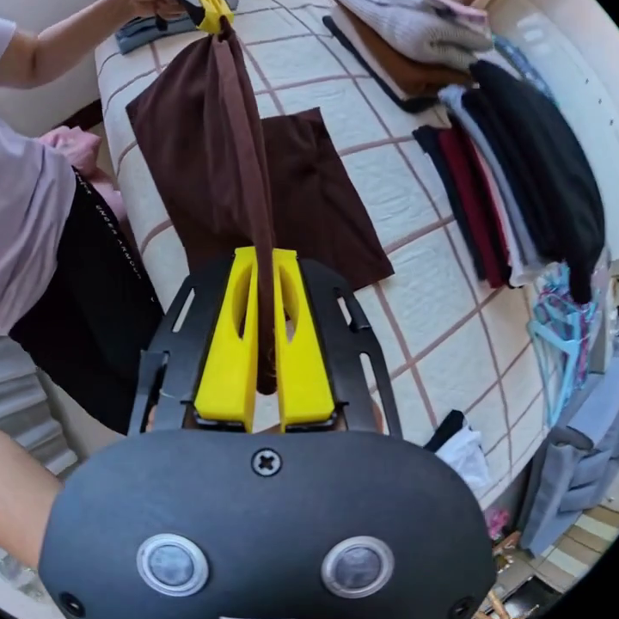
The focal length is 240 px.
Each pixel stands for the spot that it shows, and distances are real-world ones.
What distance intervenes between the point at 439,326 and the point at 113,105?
102.4 cm

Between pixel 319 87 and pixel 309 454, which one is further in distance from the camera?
pixel 319 87

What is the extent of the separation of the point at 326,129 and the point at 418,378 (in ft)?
1.902

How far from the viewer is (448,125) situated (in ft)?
1.781

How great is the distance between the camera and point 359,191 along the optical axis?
1.559 ft

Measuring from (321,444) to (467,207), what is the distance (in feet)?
2.043

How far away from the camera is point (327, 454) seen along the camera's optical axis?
0.054m

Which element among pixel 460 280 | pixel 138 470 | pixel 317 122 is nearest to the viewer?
pixel 138 470

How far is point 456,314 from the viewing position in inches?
20.85

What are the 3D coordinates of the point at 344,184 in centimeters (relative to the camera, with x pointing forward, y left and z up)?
(45.4, -7.8, 25.0)

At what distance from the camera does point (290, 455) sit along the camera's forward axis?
0.171ft

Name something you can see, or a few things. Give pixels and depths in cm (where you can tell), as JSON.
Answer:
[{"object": "white quilted bed", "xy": [409, 274], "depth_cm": 49.9}, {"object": "dark brown short-sleeve shirt", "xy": [220, 145]}]

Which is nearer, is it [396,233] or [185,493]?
[185,493]

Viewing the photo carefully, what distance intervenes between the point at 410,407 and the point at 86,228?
85.9 cm

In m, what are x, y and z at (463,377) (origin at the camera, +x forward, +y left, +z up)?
(0.538, -0.386, -0.173)

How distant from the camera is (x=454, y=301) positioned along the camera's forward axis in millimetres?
528

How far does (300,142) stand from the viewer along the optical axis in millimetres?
426

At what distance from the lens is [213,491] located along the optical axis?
0.143 feet
